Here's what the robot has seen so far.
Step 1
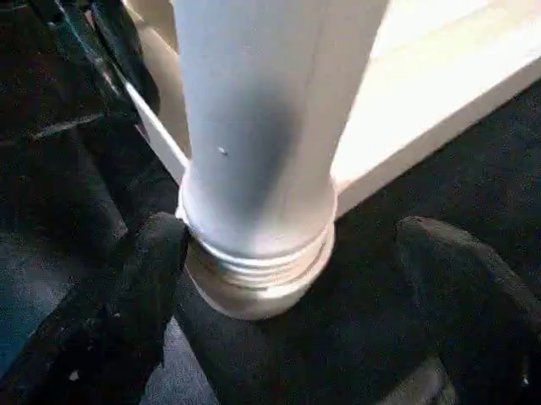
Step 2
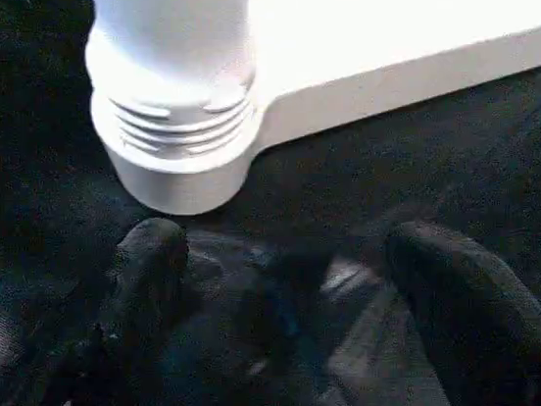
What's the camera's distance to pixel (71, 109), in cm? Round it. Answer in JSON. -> {"value_cm": 16}
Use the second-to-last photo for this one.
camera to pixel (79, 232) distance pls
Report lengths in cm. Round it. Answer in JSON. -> {"value_cm": 14}
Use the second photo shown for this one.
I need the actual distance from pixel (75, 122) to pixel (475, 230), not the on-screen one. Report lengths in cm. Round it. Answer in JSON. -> {"value_cm": 18}
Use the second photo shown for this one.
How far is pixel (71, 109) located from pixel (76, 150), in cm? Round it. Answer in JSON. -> {"value_cm": 2}
